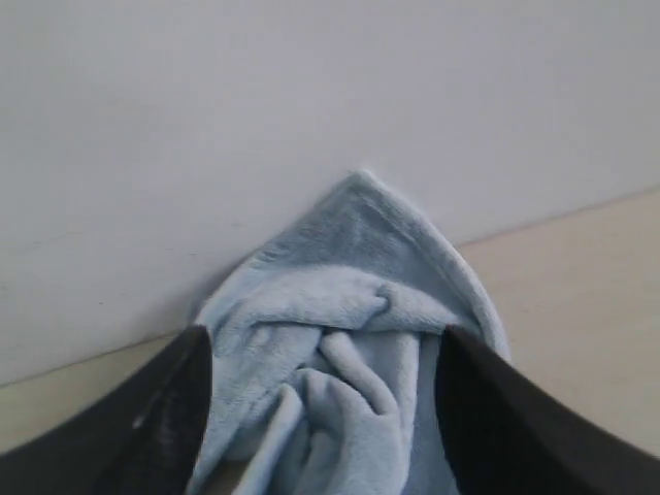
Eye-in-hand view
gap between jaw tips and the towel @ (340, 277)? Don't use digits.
Thirty-two centimetres
